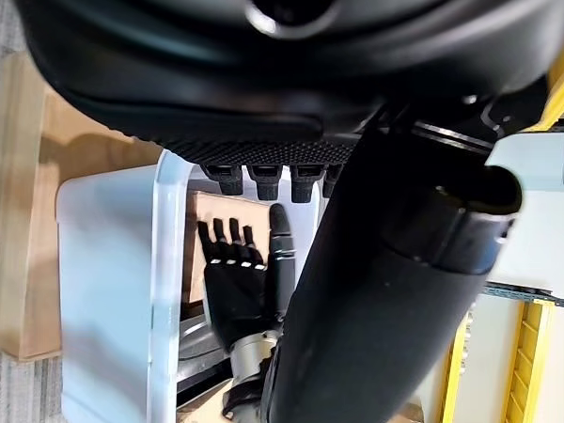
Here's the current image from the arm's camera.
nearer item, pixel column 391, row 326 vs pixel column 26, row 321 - pixel column 391, row 326
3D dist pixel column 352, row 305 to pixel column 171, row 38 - 0.058 m
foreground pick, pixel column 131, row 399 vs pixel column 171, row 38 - pixel column 171, row 38
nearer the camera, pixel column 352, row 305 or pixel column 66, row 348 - pixel column 352, row 305
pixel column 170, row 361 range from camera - 0.303 m
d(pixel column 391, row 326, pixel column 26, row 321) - 0.574 m
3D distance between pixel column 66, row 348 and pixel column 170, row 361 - 0.243 m
